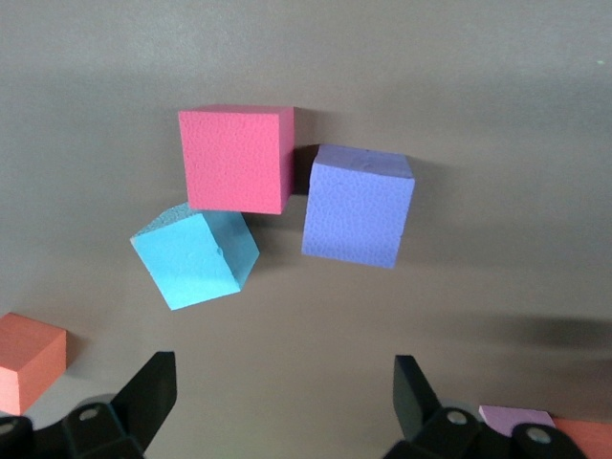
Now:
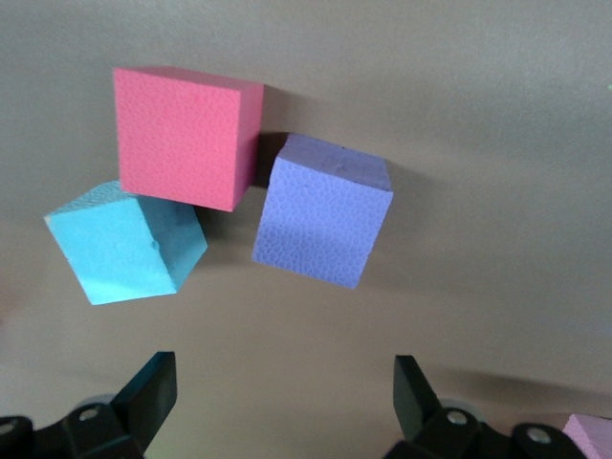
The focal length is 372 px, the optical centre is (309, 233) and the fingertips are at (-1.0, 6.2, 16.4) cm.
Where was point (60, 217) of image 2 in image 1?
[142, 237]
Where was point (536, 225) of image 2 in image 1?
[554, 195]
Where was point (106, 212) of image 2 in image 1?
[178, 228]
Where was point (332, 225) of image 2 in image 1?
[366, 214]
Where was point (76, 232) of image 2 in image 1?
[156, 249]
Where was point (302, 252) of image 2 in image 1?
[344, 241]
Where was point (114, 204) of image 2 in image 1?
[184, 220]
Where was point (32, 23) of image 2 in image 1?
[106, 88]
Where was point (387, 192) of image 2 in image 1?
[409, 179]
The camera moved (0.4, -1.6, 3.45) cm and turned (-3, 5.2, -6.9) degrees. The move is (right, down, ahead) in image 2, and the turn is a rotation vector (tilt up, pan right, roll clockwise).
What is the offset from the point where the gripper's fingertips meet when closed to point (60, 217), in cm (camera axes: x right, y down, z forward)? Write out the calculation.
Match in image 1: (142, 237)
Lens distortion: small
Corrected for the turn = (142, 237) rotated by (3, -5.2, 6.9) degrees = (101, 194)
Parallax in x = 101 - 60 = 41 px
Pixels from centre = 101 - 309 = -208 px
Depth = (focal length × move right - pixels from centre × move ahead) / parallax = (372 × 0.4 - (-208) × 3.45) / 41 = (148.8 - (-717.6)) / 41 = 866.4 / 41 = 21.1 cm
Right of the camera ≈ -14.3 cm
Down from the camera ≈ -0.9 cm
Offset = (right, down, depth) - fingertips = (-14.3, -0.9, 21.1) - (-1.0, 6.2, 16.4) = (-13.3, -7.1, 4.7) cm
Between the fingers? no
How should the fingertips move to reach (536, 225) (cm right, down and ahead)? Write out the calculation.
Match in image 1: (554, 195)
Lens distortion: small
Corrected for the turn = (554, 195) rotated by (3, -5.2, 6.9) degrees = (513, 204)
Parallax in x = 513 - 536 = -23 px
Pixels from centre = 513 - 309 = 204 px
Depth = (focal length × move right - pixels from centre × move ahead) / parallax = (372 × 0.4 - 204 × 3.45) / (-23) = (148.8 - 703.8) / (-23) = -555 / (-23) = 24.1 cm
Right of the camera ≈ 14.9 cm
Down from the camera ≈ -0.6 cm
Offset = (right, down, depth) - fingertips = (14.9, -0.6, 24.1) - (-1.0, 6.2, 16.4) = (15.9, -6.8, 7.7) cm
Between the fingers? no
